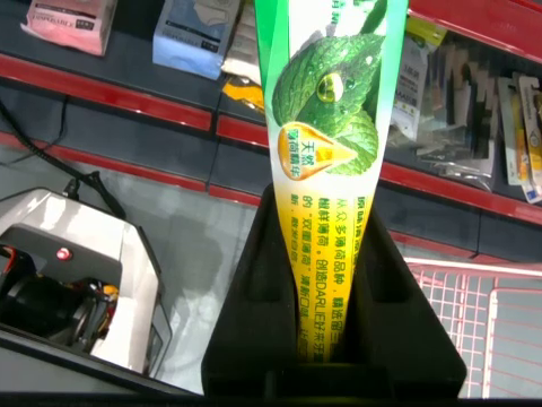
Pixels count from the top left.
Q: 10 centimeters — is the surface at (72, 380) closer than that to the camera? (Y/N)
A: N
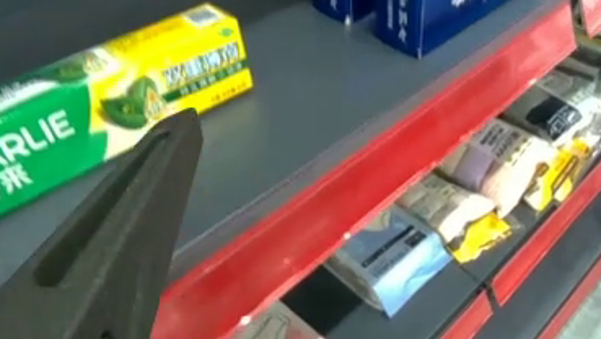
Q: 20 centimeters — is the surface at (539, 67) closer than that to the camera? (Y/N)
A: N
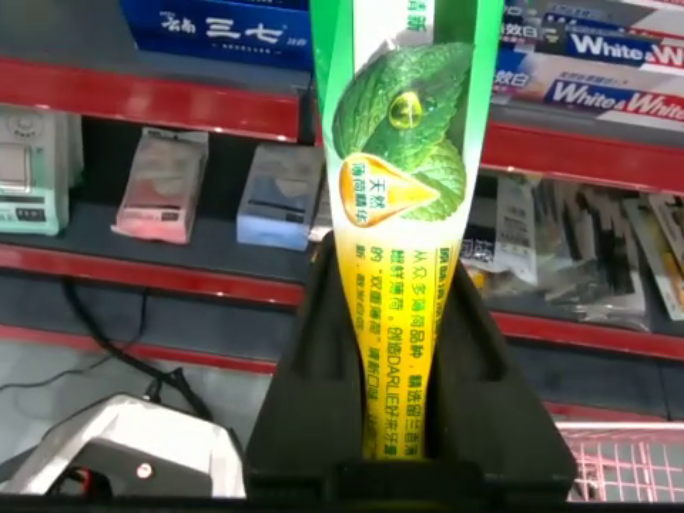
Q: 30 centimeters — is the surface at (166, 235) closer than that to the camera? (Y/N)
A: N
